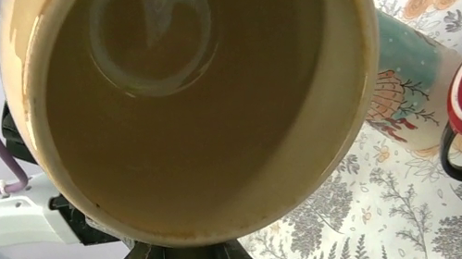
Which half of the picture (right or left) would you mask so that the teal patterned mug seen at (418,63) stays visible? Answer: left
If a marble started at the teal patterned mug seen at (418,63) and rolled straight toward the right edge of the photo, would it cross the photo's centre line? Answer: no
